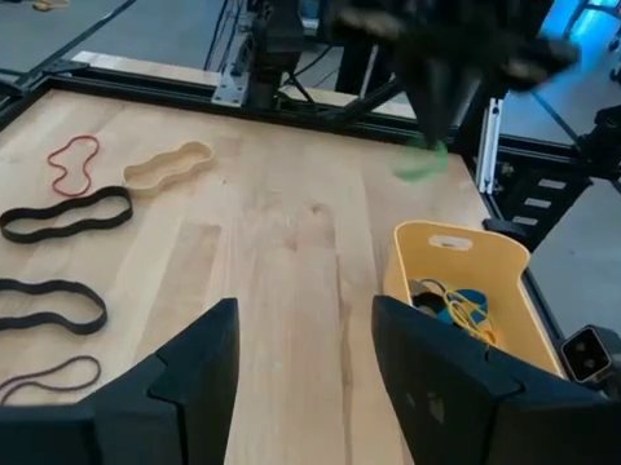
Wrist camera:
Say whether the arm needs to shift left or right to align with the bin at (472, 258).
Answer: Right
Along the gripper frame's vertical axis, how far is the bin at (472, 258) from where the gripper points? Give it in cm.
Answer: Down by 12.1 centimetres
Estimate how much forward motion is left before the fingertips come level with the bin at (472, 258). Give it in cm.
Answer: About 32.1 centimetres
